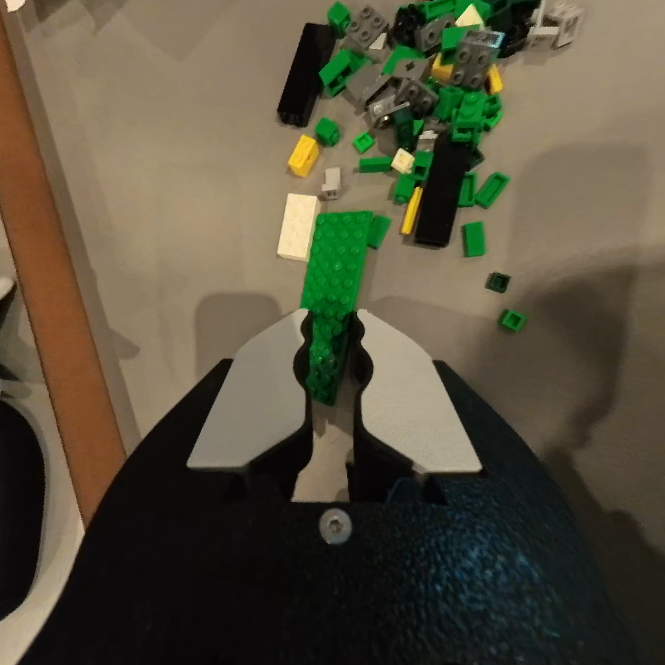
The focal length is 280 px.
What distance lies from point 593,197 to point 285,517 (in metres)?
0.179

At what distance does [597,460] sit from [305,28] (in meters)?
0.259

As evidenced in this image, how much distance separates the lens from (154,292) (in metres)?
0.173

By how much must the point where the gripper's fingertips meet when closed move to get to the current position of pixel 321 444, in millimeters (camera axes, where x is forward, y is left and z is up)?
(8, 6, -70)

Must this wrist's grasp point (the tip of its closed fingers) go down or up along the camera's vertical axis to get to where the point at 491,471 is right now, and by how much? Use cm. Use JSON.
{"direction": "down", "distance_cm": 4.0}

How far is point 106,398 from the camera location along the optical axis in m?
0.176

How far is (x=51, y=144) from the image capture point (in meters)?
0.189

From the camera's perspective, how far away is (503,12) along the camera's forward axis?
123mm

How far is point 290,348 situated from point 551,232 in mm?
134

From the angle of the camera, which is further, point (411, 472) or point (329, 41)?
point (329, 41)

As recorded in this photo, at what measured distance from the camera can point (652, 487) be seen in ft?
0.405

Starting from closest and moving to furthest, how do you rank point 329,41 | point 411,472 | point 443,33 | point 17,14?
1. point 411,472
2. point 443,33
3. point 329,41
4. point 17,14

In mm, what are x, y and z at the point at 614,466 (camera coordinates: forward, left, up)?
(126, -128, -60)

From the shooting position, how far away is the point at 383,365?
9.2 cm

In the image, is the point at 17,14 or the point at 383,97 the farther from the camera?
the point at 17,14

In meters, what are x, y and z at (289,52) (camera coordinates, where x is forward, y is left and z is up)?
(0.158, 0.024, 0.159)

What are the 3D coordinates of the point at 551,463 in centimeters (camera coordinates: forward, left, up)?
(13.1, -10.3, -6.1)

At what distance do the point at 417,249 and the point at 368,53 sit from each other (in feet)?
0.343

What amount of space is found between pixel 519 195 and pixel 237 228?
0.149m

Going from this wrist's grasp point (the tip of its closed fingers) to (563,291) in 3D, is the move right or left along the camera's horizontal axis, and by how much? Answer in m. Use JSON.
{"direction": "right", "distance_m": 0.108}

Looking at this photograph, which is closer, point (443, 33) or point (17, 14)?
point (443, 33)

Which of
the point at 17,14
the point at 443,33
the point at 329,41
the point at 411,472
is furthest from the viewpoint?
the point at 17,14

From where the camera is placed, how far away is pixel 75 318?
0.573 ft

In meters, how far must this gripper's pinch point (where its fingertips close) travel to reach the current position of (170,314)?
0.103

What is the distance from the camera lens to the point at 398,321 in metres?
0.146

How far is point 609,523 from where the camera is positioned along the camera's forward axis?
12.6 cm

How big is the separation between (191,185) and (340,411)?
161 millimetres
